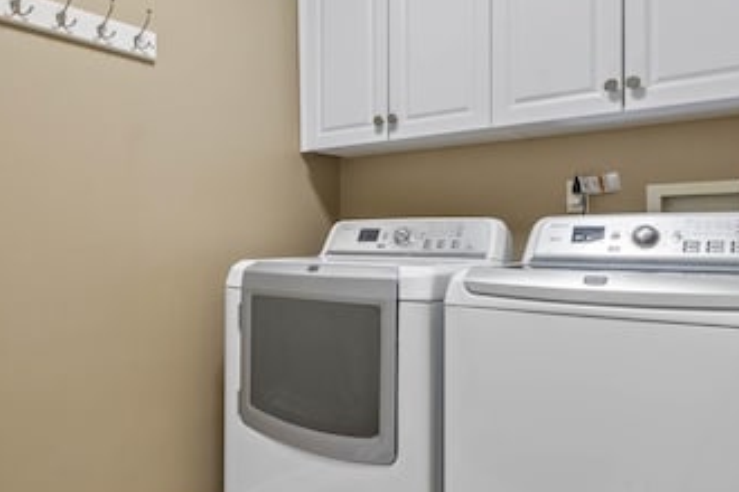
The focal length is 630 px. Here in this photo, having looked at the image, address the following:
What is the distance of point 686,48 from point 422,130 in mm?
800

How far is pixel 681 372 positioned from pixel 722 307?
0.48 feet

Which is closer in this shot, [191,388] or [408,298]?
[408,298]

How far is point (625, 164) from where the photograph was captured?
2.26 metres

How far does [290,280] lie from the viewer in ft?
6.20

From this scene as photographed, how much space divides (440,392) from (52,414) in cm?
108

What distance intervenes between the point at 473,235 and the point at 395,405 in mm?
698

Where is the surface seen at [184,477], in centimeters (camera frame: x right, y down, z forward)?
(-64, 80, 210)

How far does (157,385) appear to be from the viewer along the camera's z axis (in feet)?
6.57

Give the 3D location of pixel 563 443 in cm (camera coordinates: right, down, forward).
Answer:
(41, 43, 148)

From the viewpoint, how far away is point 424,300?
5.48 feet

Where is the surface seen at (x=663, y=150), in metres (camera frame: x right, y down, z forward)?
(0.91, -0.30, 2.21)

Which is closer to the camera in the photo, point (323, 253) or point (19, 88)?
point (19, 88)

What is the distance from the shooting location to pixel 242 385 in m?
2.01

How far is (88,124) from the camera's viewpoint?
1.79m

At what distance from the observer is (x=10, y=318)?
5.19ft

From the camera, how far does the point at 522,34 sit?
2.11m

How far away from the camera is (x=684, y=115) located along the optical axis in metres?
2.08

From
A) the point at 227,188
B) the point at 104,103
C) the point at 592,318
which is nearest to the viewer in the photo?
the point at 592,318

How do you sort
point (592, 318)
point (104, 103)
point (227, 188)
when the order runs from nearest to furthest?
1. point (592, 318)
2. point (104, 103)
3. point (227, 188)

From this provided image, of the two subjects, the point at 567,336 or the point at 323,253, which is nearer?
the point at 567,336

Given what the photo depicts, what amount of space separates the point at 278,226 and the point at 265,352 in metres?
0.69

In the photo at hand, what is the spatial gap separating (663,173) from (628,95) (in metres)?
0.36
